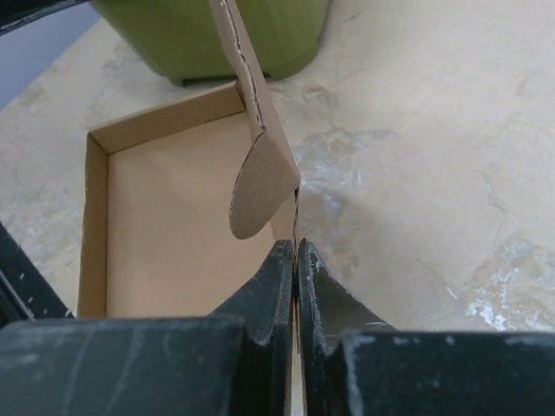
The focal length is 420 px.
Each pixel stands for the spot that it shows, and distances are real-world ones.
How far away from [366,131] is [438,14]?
17.8 cm

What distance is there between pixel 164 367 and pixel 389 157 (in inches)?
15.11

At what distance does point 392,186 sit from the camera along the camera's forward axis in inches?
14.88

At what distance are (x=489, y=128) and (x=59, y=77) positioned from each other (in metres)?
0.626

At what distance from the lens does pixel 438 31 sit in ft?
1.467

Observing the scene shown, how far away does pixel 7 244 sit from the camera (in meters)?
0.514

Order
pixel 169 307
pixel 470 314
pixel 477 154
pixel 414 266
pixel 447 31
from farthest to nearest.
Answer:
pixel 447 31 → pixel 477 154 → pixel 414 266 → pixel 470 314 → pixel 169 307

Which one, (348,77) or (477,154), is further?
(348,77)

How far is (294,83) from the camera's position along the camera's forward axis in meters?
0.482

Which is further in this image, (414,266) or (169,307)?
(414,266)

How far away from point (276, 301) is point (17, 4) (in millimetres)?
232

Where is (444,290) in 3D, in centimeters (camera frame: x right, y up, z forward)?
(13.1, -6.5, 32.1)

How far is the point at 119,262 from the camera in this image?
0.305 metres

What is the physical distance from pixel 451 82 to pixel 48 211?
48.9 cm

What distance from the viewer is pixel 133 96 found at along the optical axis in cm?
57.3

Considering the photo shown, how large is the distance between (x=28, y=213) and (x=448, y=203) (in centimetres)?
49.2

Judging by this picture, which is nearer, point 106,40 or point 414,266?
point 414,266

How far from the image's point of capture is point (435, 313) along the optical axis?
31.6cm

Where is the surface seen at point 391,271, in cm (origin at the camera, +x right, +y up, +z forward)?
(9.5, -5.3, 34.2)

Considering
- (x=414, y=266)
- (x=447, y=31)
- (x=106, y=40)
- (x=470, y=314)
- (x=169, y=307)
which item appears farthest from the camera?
(x=106, y=40)

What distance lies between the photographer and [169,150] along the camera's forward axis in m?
0.352

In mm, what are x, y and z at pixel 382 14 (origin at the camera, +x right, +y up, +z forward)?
(127, 235, 490)

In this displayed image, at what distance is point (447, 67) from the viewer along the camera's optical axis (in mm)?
420
